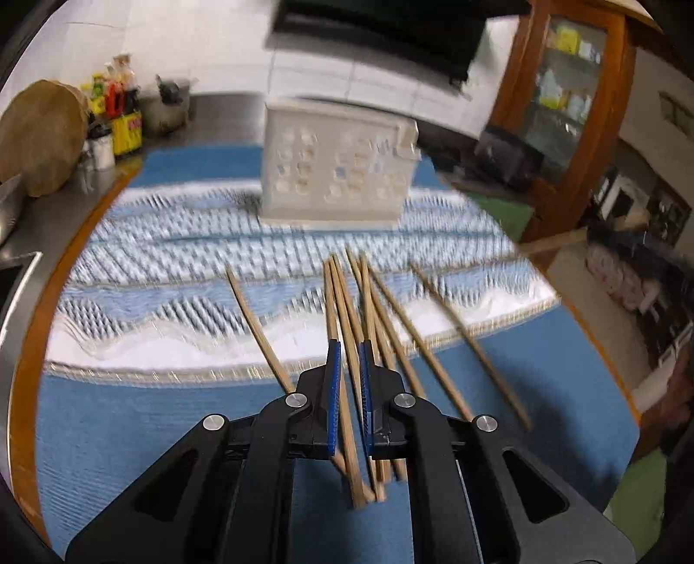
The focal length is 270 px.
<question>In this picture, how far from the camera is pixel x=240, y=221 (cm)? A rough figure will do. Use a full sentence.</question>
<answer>Relative to the camera, pixel x=240, y=221 sits at a depth of 30 cm.</answer>
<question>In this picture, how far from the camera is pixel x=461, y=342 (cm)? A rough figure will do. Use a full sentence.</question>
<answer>Relative to the camera, pixel x=461, y=342 sits at a depth of 24 cm.</answer>
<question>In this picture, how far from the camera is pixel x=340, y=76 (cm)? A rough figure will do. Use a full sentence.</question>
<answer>Relative to the camera, pixel x=340, y=76 sits at a depth of 85 cm.</answer>
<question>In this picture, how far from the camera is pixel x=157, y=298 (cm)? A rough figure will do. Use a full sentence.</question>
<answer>Relative to the camera, pixel x=157, y=298 sits at a depth of 20 cm.</answer>
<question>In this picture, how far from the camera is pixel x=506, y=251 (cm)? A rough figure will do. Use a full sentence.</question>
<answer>Relative to the camera, pixel x=506, y=251 sits at a depth of 41 cm.</answer>
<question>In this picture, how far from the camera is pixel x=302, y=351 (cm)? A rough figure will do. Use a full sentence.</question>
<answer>Relative to the camera, pixel x=302, y=351 sits at a depth of 20 cm.</answer>
